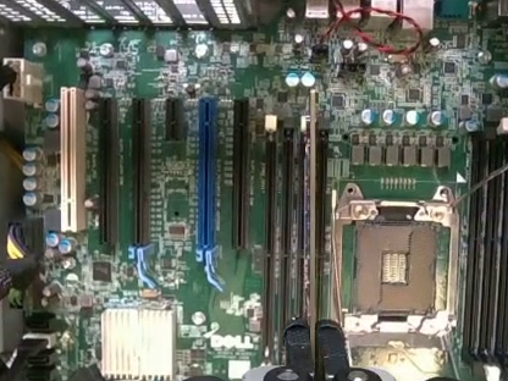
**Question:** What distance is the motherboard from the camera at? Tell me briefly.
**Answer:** Roughly 30.0 cm from the viewpoint.

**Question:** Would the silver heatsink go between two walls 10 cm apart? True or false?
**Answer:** true

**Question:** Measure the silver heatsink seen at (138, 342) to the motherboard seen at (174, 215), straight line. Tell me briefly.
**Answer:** Looks like 8.1 cm.

